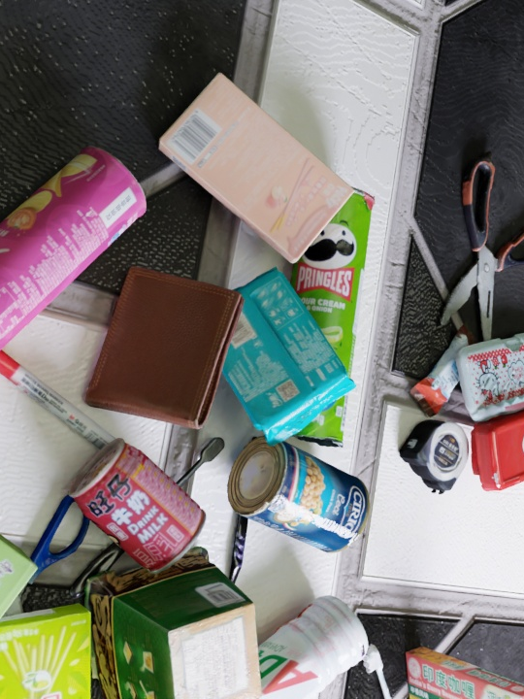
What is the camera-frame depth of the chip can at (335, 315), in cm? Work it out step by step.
Edge pixels: (355, 190), (322, 445)
True size across the view ≈ 23.8 cm
Size in pixels = √((355 - 322)² + (445 - 190)²) = 257 px
Focal length ≈ 890 px
Depth = focal length × true size / size in pixels = 890 × 23.8 / 257 = 82.4 cm
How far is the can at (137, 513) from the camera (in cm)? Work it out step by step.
Edge pixels: (88, 461), (187, 550)
True size across the view ≈ 10.5 cm
Size in pixels = √((187 - 88)² + (550 - 461)²) = 133 px
Depth = focal length × true size / size in pixels = 890 × 10.5 / 133 = 70.3 cm
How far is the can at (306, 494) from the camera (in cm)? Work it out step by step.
Edge pixels: (232, 466), (364, 522)
True size across the view ≈ 12.8 cm
Size in pixels = √((364 - 232)² + (522 - 466)²) = 143 px
Depth = focal length × true size / size in pixels = 890 × 12.8 / 143 = 79.7 cm
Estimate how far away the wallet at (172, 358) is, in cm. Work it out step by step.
Edge pixels: (184, 278), (143, 417)
True size across the view ≈ 11.9 cm
Size in pixels = √((184 - 143)² + (417 - 278)²) = 145 px
Depth = focal length × true size / size in pixels = 890 × 11.9 / 145 = 73.0 cm
